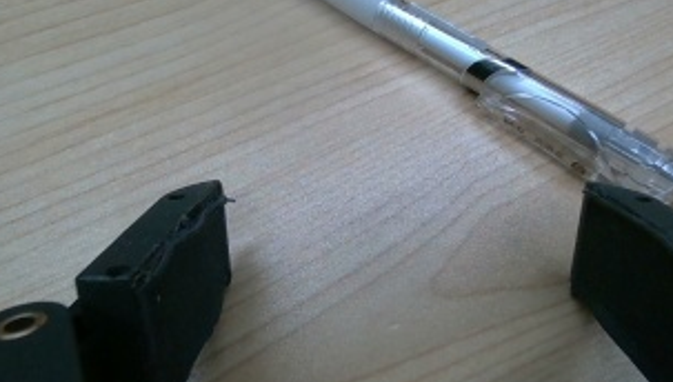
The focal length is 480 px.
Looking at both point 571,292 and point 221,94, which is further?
point 221,94

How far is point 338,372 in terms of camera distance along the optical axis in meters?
0.096

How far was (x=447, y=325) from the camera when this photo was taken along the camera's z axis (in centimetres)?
9.9

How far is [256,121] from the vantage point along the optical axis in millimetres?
125

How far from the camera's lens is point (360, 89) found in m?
0.129

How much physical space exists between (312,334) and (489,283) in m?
0.039

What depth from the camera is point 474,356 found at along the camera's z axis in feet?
0.315

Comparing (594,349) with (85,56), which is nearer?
(594,349)

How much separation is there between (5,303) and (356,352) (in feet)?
0.246

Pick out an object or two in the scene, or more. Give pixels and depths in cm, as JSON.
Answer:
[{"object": "pen", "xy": [483, 74], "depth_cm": 12.0}]

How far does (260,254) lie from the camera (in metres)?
0.108

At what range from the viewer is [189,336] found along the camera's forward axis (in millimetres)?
76

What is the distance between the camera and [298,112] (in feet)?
0.413

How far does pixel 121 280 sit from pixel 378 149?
72 mm

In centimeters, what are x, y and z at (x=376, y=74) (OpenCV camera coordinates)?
(1.1, -3.2, 13.1)

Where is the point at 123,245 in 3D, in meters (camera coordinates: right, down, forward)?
(-0.030, 0.008, 0.070)

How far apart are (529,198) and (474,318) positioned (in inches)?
1.28
